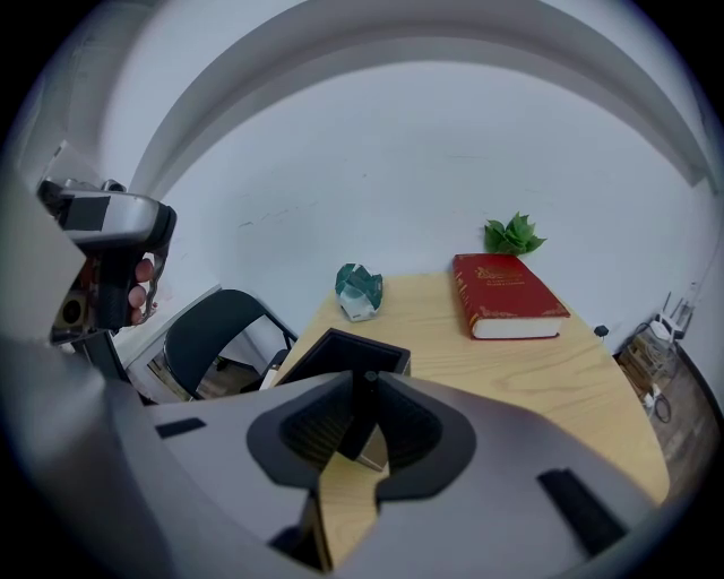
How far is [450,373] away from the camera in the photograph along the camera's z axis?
0.748 feet

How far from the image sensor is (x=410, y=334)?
31.0 cm

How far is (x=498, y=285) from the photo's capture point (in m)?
0.296

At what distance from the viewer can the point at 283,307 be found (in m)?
0.711

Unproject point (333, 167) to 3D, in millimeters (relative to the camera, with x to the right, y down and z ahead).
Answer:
(-84, -334, 407)

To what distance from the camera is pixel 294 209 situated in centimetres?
48.7

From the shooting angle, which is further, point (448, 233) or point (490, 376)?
point (448, 233)

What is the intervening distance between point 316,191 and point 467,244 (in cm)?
46.4

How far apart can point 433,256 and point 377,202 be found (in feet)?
0.729

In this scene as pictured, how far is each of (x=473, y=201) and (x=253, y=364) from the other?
1.425 metres

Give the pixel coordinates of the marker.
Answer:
[362, 413]

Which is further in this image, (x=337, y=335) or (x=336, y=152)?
(x=336, y=152)

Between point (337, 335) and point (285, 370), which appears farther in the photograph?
point (285, 370)

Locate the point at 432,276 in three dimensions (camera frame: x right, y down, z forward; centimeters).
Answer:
(20.1, -3.8, 47.8)

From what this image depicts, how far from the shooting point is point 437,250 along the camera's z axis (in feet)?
1.531

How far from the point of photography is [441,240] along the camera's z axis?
0.451m

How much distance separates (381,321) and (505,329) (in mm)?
230

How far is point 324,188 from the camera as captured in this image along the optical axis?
1.444 ft
